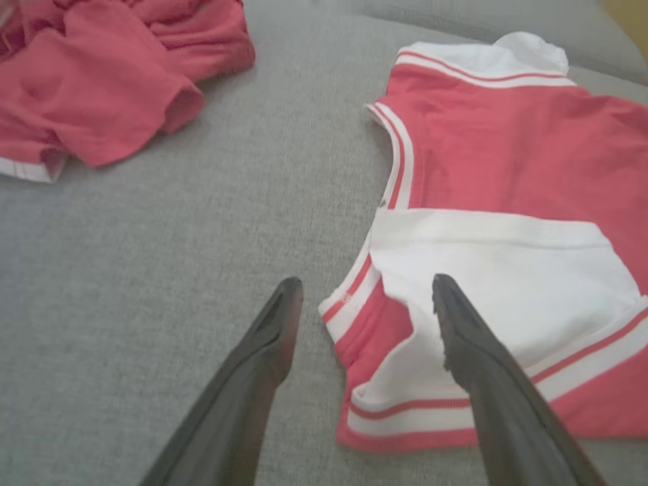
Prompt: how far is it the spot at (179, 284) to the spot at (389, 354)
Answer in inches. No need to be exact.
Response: 4 inches

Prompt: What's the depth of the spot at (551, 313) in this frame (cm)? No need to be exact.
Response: 14 centimeters

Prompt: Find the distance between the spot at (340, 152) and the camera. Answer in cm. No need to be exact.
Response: 20 centimeters

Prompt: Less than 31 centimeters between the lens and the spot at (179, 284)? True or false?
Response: True

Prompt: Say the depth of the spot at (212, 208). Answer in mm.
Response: 177 millimeters

